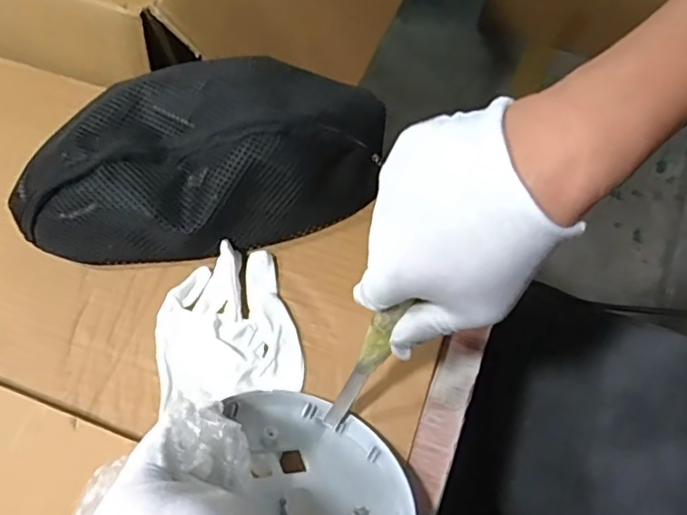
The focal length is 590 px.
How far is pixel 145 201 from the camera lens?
1.340ft

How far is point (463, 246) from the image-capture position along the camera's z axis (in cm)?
25.7

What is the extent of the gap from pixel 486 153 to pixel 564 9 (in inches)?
46.64

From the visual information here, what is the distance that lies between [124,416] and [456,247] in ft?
0.858

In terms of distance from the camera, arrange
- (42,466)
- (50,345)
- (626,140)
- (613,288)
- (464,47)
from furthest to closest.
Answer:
(464,47) > (613,288) > (50,345) > (42,466) > (626,140)

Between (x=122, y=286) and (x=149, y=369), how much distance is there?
0.220ft

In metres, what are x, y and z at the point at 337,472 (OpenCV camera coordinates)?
(-0.004, 0.133, 0.363)

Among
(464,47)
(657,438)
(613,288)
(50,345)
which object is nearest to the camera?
(50,345)

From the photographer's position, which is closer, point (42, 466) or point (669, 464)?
point (42, 466)

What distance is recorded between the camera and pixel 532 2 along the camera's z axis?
1263mm

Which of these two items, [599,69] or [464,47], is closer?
[599,69]

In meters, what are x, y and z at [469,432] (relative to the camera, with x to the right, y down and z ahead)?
(0.119, 0.164, 0.554)

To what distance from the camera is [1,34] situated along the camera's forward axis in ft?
1.706

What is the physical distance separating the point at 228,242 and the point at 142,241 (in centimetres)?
6.2

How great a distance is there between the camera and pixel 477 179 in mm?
258

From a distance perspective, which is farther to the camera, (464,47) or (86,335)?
(464,47)

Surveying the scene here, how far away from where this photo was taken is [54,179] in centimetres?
41.4

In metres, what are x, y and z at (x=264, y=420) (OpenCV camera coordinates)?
(-0.050, 0.103, 0.372)

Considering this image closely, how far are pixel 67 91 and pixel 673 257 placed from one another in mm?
1072

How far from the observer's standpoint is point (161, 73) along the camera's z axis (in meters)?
0.449

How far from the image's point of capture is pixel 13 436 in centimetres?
36.8

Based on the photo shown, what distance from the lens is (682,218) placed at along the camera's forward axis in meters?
1.118

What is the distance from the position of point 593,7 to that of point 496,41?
210mm
